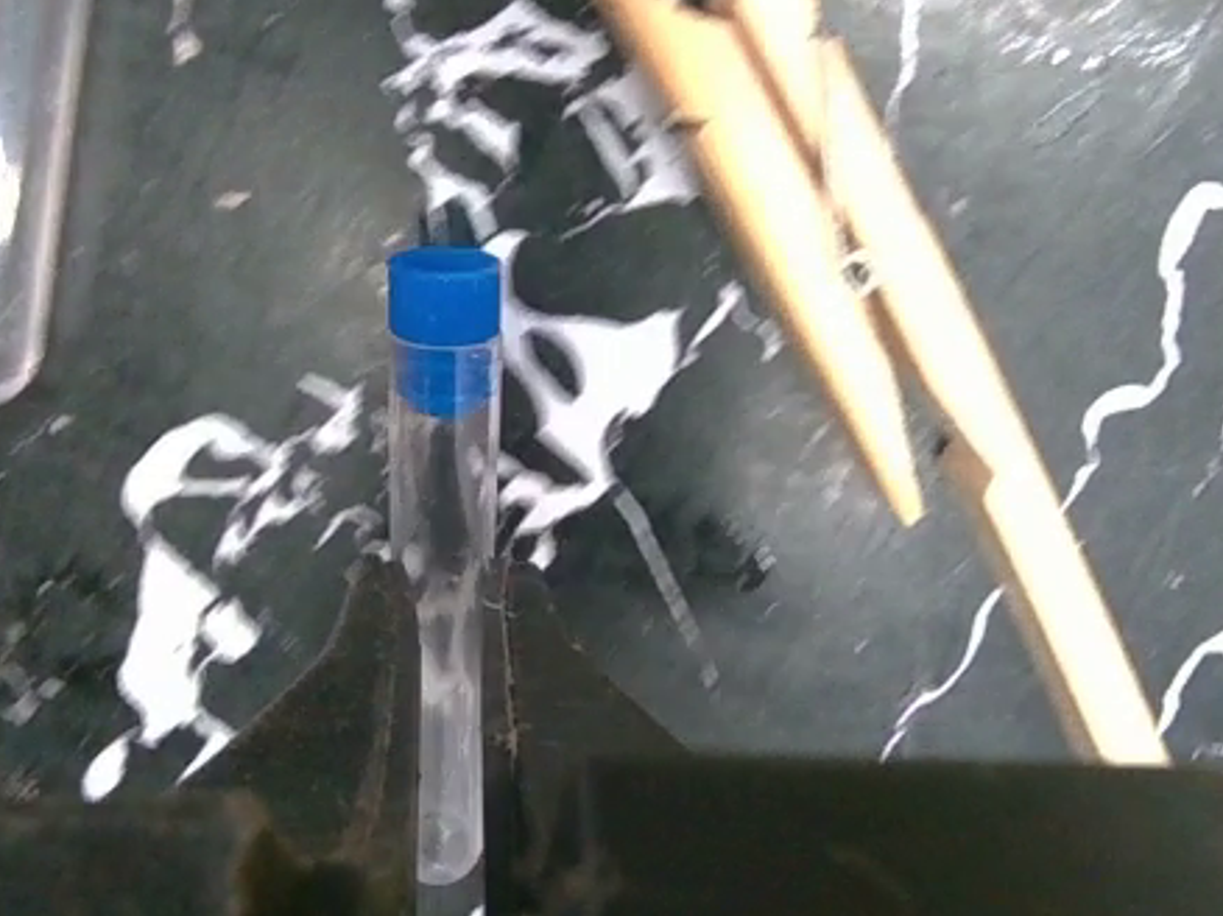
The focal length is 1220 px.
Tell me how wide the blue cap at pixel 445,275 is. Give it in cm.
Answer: 1.2 cm
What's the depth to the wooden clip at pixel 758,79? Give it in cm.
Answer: 12.0 cm
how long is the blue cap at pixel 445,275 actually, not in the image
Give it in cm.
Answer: 1.9 cm
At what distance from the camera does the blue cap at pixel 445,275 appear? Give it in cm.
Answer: 12.9 cm
